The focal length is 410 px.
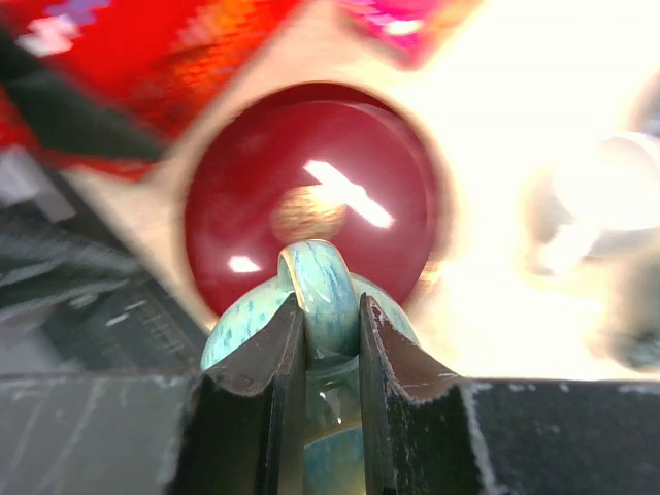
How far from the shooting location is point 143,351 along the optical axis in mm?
465

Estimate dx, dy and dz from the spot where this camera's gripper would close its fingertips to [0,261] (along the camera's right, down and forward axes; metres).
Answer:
(-0.134, -0.015, 0.011)

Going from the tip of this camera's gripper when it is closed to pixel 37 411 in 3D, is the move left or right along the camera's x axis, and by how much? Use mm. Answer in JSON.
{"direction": "left", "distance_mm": 23}

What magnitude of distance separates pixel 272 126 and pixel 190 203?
133 millimetres

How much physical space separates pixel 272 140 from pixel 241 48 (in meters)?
0.120

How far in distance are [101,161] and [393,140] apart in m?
0.293

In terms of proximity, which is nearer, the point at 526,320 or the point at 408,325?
the point at 408,325

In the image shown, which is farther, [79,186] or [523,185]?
[79,186]

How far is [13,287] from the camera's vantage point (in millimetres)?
174

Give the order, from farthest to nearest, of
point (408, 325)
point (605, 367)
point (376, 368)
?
point (605, 367) > point (408, 325) > point (376, 368)

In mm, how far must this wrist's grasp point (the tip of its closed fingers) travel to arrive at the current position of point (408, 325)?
38

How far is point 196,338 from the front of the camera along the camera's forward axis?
1.507 feet

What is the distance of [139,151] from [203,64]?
27.3 cm

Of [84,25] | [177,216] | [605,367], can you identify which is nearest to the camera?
[84,25]

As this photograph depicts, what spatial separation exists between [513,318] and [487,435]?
0.386 m

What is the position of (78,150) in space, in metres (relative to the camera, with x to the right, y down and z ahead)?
(-0.147, -0.059, 0.227)

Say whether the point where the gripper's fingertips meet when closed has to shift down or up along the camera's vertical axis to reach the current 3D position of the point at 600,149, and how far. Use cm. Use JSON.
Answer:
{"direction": "up", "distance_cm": 10.2}

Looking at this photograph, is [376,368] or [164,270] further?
[164,270]

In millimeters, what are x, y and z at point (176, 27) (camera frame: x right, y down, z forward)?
(-159, -224, 396)

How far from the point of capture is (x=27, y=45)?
0.635 ft

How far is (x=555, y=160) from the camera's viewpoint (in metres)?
0.399

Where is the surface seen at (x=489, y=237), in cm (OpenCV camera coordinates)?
(14.9, -1.6, 40.1)

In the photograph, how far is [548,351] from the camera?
1.211 feet

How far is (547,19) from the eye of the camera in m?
0.428

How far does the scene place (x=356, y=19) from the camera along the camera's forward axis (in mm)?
435

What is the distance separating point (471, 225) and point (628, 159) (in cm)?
13.9

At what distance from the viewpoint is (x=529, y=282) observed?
38.4 cm
